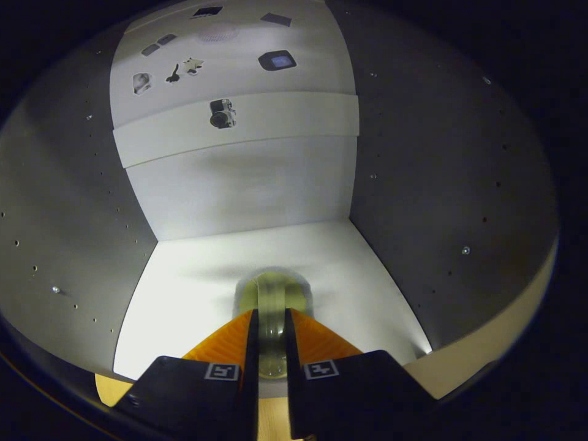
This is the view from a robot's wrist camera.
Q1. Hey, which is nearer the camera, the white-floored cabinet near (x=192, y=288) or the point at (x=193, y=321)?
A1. The closer one is the point at (x=193, y=321).

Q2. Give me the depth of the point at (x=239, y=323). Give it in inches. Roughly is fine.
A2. Roughly 4 in from the viewpoint.

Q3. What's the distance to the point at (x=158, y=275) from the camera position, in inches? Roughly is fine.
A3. That's 9 in.

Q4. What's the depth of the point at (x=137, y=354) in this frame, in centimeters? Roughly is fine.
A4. 11 cm or so.

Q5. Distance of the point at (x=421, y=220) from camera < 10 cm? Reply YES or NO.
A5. NO

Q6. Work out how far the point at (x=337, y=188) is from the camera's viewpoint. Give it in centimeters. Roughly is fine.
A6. That's 30 cm.

